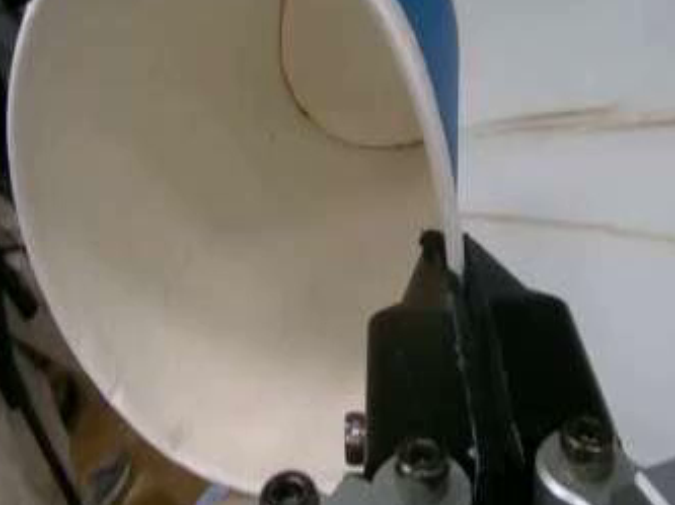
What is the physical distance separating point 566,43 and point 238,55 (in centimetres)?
38.1

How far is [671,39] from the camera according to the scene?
440mm

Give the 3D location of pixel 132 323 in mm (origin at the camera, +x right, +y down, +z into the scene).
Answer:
(-58, 15, 190)

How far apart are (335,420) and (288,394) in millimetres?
16

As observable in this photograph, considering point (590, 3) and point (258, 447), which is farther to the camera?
point (590, 3)

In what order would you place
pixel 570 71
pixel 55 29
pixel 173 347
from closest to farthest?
pixel 55 29, pixel 173 347, pixel 570 71

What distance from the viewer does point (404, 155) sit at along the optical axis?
0.659 ft

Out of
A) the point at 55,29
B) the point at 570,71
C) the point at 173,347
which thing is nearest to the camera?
the point at 55,29

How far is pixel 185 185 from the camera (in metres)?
0.196

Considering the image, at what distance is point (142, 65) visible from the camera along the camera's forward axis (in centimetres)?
17.6

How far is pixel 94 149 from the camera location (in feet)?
0.589

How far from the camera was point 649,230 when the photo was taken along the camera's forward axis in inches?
13.51

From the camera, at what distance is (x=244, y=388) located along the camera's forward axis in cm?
19.4

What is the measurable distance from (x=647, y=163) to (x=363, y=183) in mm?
246

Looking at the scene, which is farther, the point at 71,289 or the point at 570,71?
the point at 570,71

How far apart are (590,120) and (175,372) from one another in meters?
0.331

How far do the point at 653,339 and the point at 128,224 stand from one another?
241 millimetres

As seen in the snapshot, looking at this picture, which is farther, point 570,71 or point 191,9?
point 570,71

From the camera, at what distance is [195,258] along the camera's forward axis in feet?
0.651

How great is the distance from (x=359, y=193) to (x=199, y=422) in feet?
0.232

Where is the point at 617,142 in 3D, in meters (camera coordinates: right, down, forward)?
(0.177, -0.052, 0.399)

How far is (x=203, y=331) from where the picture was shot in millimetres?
197

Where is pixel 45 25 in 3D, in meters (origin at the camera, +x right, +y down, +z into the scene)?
(-0.067, -0.039, 0.157)
